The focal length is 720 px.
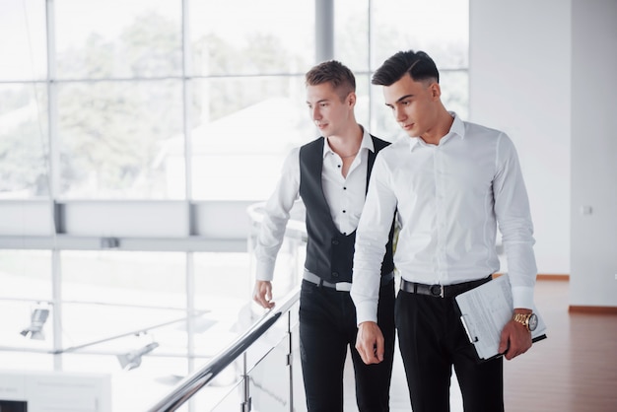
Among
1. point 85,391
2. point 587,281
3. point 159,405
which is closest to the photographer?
point 159,405

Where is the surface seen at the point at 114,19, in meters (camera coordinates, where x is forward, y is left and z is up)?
(11.23, 3.00, 2.89)

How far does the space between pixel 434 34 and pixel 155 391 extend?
7.21 m

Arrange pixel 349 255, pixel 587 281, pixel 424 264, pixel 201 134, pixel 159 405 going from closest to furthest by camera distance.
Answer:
pixel 159 405 < pixel 424 264 < pixel 349 255 < pixel 587 281 < pixel 201 134

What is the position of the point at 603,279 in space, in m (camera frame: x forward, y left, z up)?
(6.87, -2.80, -0.70)

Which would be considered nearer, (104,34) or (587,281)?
(587,281)

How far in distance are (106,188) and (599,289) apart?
7.60m

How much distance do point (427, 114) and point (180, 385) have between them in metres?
0.91

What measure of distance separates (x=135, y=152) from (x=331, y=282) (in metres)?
9.57

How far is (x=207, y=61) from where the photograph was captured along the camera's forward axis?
35.0 feet

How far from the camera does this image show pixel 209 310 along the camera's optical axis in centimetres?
1121

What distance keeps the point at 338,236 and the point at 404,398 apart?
86.9 inches

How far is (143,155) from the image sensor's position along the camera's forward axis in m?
11.3

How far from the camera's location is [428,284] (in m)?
1.88

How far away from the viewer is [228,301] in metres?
11.5

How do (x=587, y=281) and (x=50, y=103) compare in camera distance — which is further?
(x=50, y=103)

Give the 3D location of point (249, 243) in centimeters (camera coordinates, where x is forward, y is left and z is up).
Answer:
(623, 50, -33)

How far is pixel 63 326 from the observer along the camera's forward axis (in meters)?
12.1

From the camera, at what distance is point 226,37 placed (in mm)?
10664

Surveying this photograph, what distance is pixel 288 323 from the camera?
250 cm

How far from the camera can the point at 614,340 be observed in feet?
19.2

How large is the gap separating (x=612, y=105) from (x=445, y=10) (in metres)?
3.65

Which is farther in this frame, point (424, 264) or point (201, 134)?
point (201, 134)
